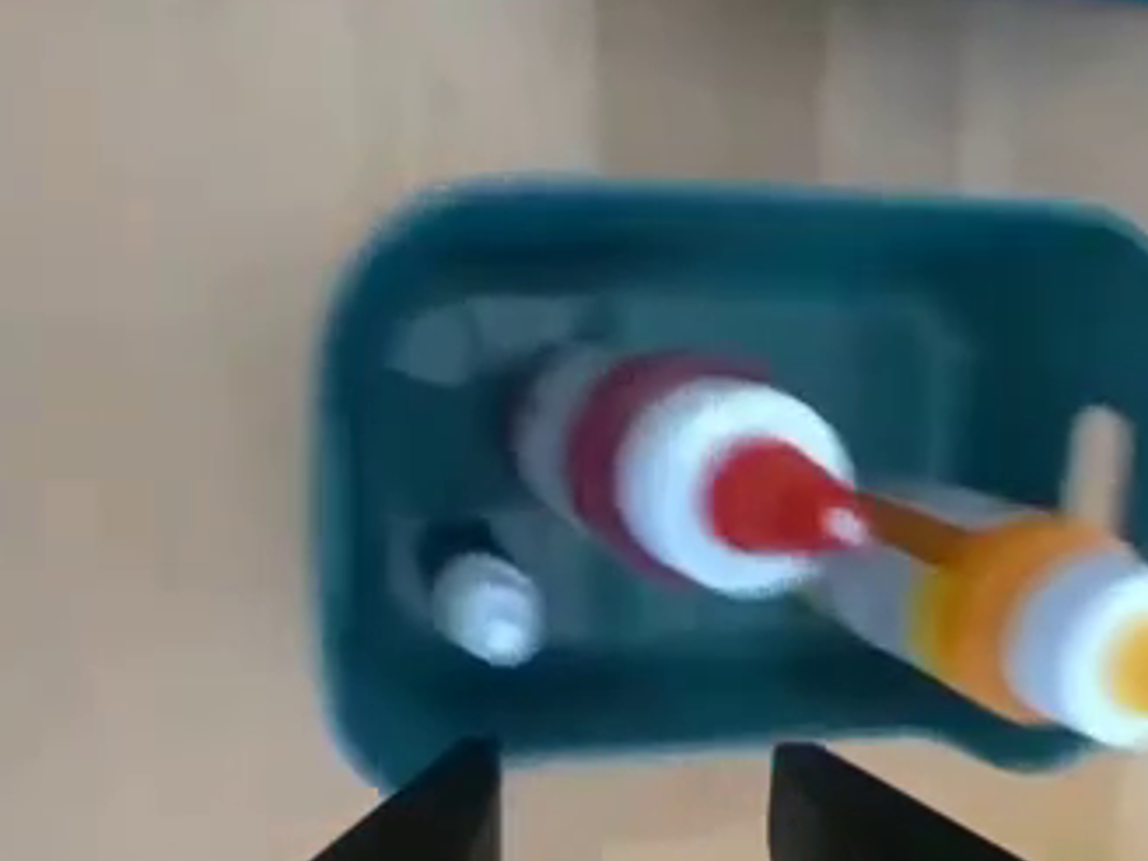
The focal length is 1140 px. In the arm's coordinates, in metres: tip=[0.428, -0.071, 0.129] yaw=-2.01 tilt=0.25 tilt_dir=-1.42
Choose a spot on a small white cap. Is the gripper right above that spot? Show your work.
Small white cap: pixel (481, 607)
Where the gripper would land: (486, 584)
Gap right in the picture ≈ -0.002 m
Gap up in the picture ≈ -0.003 m
Picture right, in the arm's axes = (cos(yaw), sin(yaw)) = (cos(-2.01), sin(-2.01)) = (-0.425, -0.905)
Picture up, in the arm's axes = (-sin(yaw), cos(yaw)) = (0.905, -0.425)
Move = gap right · picture right + gap up · picture up = -0.002 · (-0.425, -0.905) + (-0.003) · (0.905, -0.425) = (-0.002, 0.003) m
Target = tip + move = (0.428, -0.071) + (-0.002, 0.003) = (0.426, -0.068) m
Distance to move = √((-0.002)² + 0.003²) = 0.004 m
Lined up (within 0.02 m)? 0.004 < 0.02, so yes
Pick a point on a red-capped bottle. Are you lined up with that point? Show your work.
Red-capped bottle: pixel (694, 477)
Where the gripper would land: (486, 584)
Gap right in the picture ≈ 0.018 m
Gap up in the picture ≈ 0.025 m
Picture right, in the arm's axes = (cos(yaw), sin(yaw)) = (cos(-2.01), sin(-2.01)) = (-0.425, -0.905)
Picture up, in the arm's axes = (-sin(yaw), cos(yaw)) = (0.905, -0.425)
Move = gap right · picture right + gap up · picture up = 0.018 · (-0.425, -0.905) + 0.025 · (0.905, -0.425) = (0.015, -0.027) m
Target = tip + move = (0.428, -0.071) + (0.015, -0.027) = (0.443, -0.098) m
Distance to move = √(0.015² + (-0.027)²) = 0.031 m
Lined up (within 0.02 m)? 0.031 ≥ 0.02, so no
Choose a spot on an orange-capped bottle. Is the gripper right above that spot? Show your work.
Orange-capped bottle: pixel (1072, 631)
Where the gripper would land: (486, 584)
Gap right in the picture ≈ 0.078 m
Gap up in the picture ≈ 0.000 m
Picture right, in the arm's axes = (cos(yaw), sin(yaw)) = (cos(-2.01), sin(-2.01)) = (-0.425, -0.905)
Picture up, in the arm's axes = (-sin(yaw), cos(yaw)) = (0.905, -0.425)
Move = gap right · picture right + gap up · picture up = 0.078 · (-0.425, -0.905) + 0.000 · (0.905, -0.425) = (-0.033, -0.071) m
Target = tip + move = (0.428, -0.071) + (-0.033, -0.071) = (0.395, -0.142) m
Distance to move = √((-0.033)² + (-0.071)²) = 0.078 m
Lined up (within 0.02 m)? 0.078 ≥ 0.02, so no
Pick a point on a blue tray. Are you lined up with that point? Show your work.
Blue tray: pixel (379, 502)
Where the gripper would land: (486, 584)
Gap right in the picture ≈ -0.016 m
Gap up in the picture ≈ 0.010 m
Picture right, in the arm's axes = (cos(yaw), sin(yaw)) = (cos(-2.01), sin(-2.01)) = (-0.425, -0.905)
Picture up, in the arm's axes = (-sin(yaw), cos(yaw)) = (0.905, -0.425)
Move = gap right · picture right + gap up · picture up = -0.016 · (-0.425, -0.905) + 0.010 · (0.905, -0.425) = (0.016, 0.010) m
Target = tip + move = (0.428, -0.071) + (0.016, 0.010) = (0.444, -0.061) m
Distance to move = √(0.016² + 0.010²) = 0.019 m
Lined up (within 0.02 m)? 0.019 < 0.02, so yes
